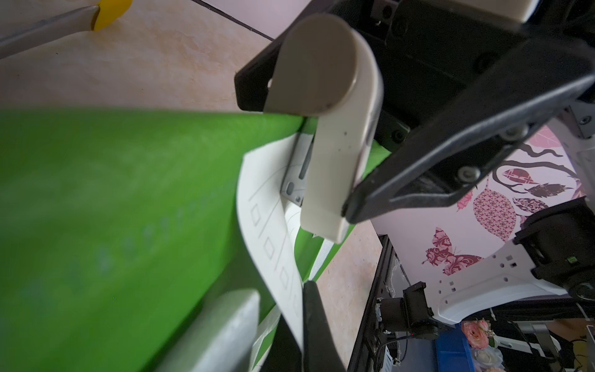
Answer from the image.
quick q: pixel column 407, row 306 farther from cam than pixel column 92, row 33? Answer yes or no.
yes
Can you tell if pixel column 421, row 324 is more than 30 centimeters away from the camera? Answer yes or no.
yes
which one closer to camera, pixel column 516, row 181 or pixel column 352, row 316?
pixel column 352, row 316
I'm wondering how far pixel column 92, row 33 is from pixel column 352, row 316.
59.0 centimeters
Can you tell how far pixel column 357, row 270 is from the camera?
52.4 centimeters
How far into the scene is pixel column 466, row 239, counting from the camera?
66.3 centimeters
